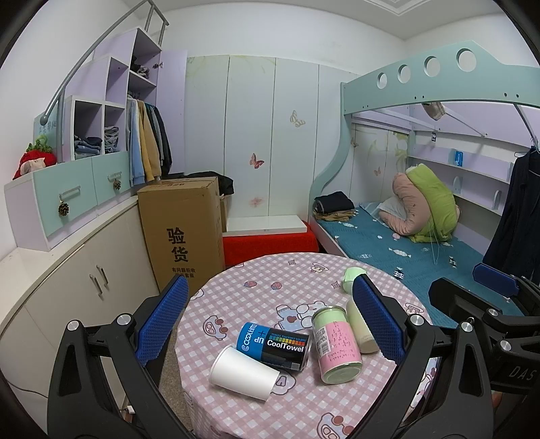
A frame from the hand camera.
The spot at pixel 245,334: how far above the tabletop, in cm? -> It's 6.4 centimeters up.
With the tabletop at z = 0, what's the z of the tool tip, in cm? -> The drop is 25.9 centimeters.
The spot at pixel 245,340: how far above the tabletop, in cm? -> Its height is 5.9 centimeters.
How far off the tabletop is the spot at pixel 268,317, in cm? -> It's 0.0 centimeters up.
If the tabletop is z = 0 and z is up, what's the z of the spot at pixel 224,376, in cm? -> It's 5.5 centimeters up.
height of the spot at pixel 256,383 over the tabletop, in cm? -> It's 5.1 centimeters up.
